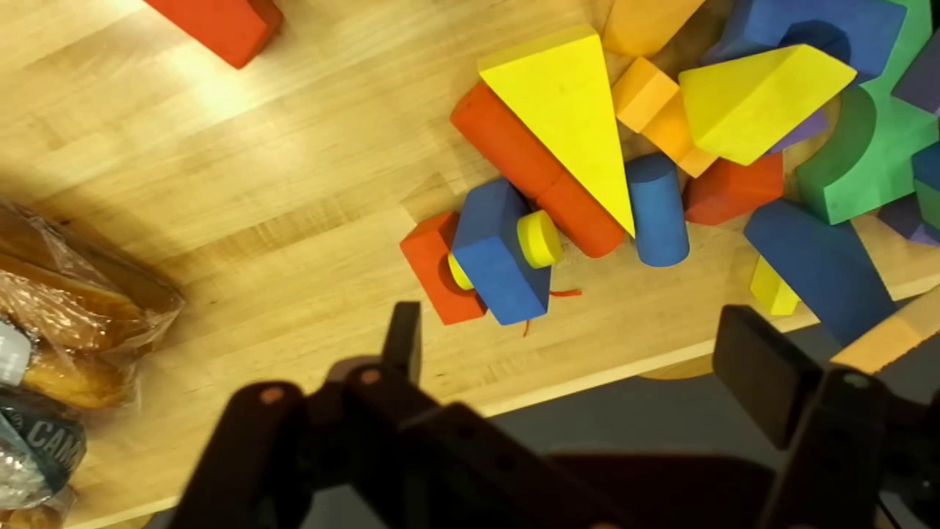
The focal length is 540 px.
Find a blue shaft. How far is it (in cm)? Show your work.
Position in the image: (659, 217)
Edge pixels: (649, 155), (665, 266)
Span in the image = √((665 - 649)² + (266 - 155)²) = 112 px
Actual span ≈ 8.4 cm
Distance = focal length × actual span / span in the image = 540 × 8.4 / 112 = 40.5 cm
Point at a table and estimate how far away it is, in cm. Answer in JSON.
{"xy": [293, 308], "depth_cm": 48.0}
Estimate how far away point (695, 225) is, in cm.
43.5
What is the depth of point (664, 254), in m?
0.402
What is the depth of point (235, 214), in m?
0.423
